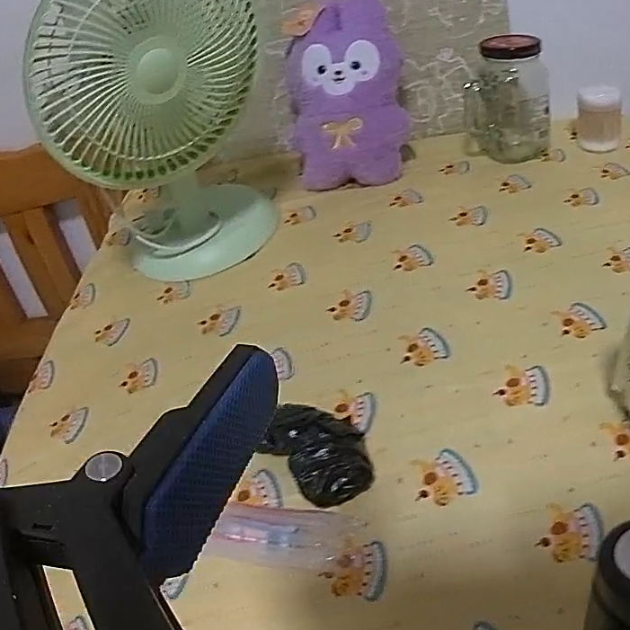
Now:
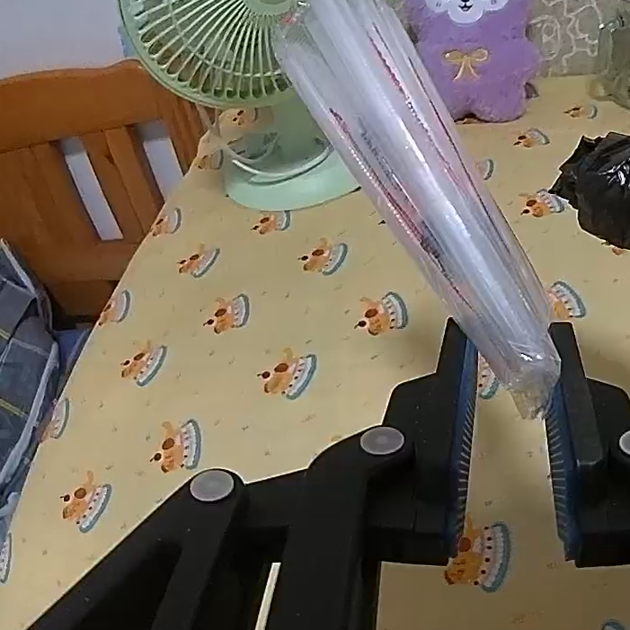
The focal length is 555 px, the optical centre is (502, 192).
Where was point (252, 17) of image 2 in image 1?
[140, 106]
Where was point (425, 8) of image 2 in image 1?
[303, 83]
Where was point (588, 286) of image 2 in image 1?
[452, 329]
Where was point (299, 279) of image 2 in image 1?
[199, 341]
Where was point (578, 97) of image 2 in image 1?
[452, 155]
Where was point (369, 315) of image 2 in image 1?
hidden
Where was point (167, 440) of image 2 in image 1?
hidden
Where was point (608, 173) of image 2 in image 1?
moved
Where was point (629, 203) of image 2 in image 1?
moved
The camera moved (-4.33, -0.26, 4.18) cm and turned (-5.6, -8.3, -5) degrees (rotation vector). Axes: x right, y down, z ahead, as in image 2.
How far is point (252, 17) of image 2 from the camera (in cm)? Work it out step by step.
Same point in image 1: (140, 106)
Lens distortion: too large to triangulate
Depth by eye ≈ 33.6 cm
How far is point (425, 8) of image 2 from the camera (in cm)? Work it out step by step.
Same point in image 1: (303, 83)
Lens distortion: too large to triangulate
Depth by eye ≈ 55.9 cm
